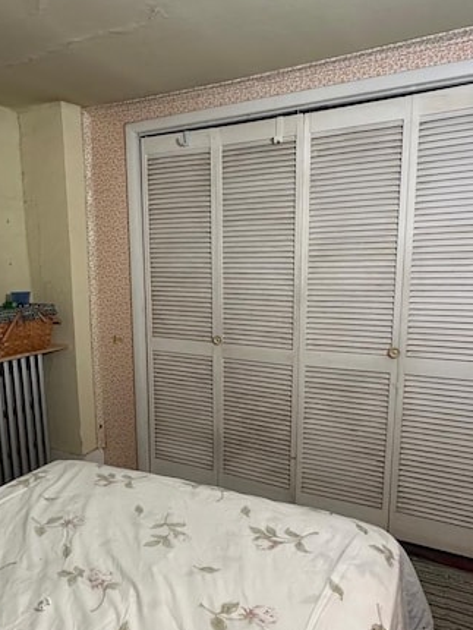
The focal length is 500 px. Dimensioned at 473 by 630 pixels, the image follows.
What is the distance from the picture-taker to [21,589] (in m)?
1.09

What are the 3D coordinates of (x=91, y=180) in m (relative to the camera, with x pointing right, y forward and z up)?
(-0.88, 2.90, 0.79)

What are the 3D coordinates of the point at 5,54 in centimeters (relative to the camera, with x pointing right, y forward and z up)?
(-98, 202, 108)

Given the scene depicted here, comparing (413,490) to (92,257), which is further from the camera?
(92,257)

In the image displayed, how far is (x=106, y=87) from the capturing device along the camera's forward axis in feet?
8.27

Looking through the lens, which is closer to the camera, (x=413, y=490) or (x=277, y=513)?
(x=277, y=513)

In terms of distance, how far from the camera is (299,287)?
2.57 metres

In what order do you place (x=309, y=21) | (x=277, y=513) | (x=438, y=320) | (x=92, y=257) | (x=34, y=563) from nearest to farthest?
(x=34, y=563) → (x=277, y=513) → (x=309, y=21) → (x=438, y=320) → (x=92, y=257)

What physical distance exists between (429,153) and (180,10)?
1.20 meters

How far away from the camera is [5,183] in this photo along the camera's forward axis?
109 inches

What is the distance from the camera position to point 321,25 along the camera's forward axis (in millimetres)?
2016

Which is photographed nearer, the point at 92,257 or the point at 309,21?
the point at 309,21

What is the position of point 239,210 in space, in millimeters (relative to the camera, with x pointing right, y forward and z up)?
(-8, 2648, 535)

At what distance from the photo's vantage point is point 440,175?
2301mm

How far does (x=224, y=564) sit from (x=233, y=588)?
94 millimetres

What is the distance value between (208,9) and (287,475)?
2.15 m

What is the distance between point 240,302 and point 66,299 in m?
1.03

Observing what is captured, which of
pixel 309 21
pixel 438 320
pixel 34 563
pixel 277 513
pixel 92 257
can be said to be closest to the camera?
pixel 34 563

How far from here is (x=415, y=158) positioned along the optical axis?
233 cm

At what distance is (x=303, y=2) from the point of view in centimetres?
181

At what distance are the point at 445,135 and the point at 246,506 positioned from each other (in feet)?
5.71

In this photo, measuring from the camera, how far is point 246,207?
8.64 feet

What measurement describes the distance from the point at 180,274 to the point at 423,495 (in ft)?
5.37
